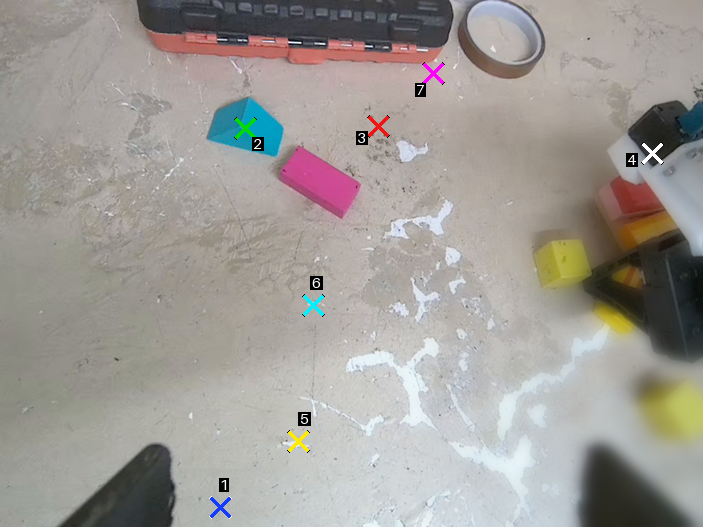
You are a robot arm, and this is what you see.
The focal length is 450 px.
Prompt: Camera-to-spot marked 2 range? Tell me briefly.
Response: Its depth is about 13.8 inches.

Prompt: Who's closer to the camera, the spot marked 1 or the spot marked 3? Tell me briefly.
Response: The spot marked 1 is closer to the camera.

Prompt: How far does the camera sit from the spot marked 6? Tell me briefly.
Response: 13.5 inches.

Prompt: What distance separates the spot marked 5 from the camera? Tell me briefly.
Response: Somewhere near 12.3 inches.

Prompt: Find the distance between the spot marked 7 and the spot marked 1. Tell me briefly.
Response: About 15.0 inches, straight-line.

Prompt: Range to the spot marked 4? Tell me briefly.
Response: The depth is 11.0 inches.

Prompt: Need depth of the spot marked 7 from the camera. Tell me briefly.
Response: It's 17.0 inches away.

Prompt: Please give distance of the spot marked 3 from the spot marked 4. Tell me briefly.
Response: Close to 8.5 inches.

